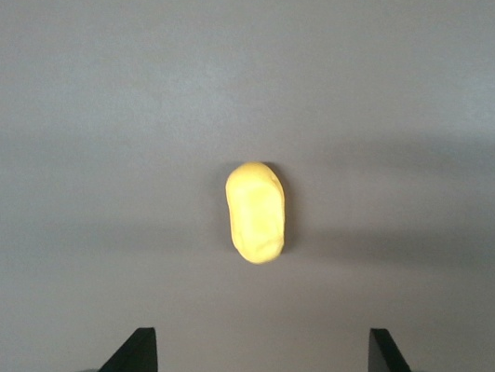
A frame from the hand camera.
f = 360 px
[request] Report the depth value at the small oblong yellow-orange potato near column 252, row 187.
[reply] 30.9 cm
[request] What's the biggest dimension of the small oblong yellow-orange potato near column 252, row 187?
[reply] 9.0 cm
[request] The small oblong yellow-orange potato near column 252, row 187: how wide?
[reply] 4.9 cm
